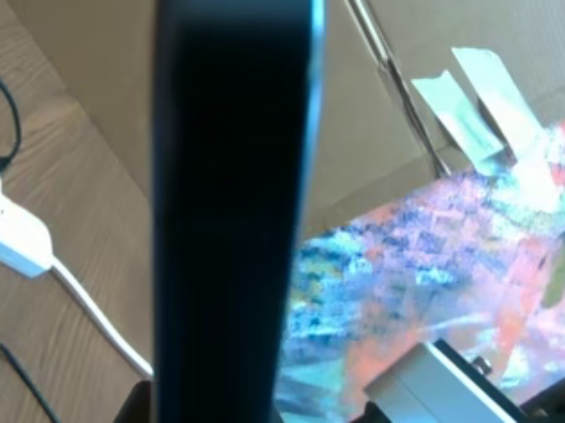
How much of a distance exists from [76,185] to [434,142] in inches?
22.61

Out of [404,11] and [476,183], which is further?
[476,183]

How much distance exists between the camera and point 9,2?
820 mm

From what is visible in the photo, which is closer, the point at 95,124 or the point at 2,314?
the point at 2,314

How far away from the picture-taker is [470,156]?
1.011 meters

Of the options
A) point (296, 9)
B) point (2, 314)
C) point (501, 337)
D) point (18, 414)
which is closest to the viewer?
point (296, 9)

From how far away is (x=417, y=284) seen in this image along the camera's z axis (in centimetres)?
112.3

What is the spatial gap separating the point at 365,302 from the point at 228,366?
1.098 metres

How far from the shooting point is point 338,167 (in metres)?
0.994

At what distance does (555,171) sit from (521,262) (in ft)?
0.579

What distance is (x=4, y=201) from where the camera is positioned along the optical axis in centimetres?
52.8

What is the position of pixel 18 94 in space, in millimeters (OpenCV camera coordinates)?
(-343, -154, 713)

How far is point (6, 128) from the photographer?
0.644 metres

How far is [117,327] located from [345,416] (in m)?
0.710

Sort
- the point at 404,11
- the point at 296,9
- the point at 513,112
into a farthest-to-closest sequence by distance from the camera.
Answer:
the point at 513,112
the point at 404,11
the point at 296,9

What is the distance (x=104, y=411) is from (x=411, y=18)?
0.694 metres

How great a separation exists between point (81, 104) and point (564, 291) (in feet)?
3.010

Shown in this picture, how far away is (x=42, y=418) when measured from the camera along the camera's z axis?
484 millimetres

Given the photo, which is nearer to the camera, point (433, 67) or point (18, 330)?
point (18, 330)

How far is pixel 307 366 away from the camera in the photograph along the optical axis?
118.4cm

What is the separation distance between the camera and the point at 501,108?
979mm

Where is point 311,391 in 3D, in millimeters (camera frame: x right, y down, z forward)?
(53, 365, 1211)

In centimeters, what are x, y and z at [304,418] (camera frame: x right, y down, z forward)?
(4.0, 43.0, 123.9)
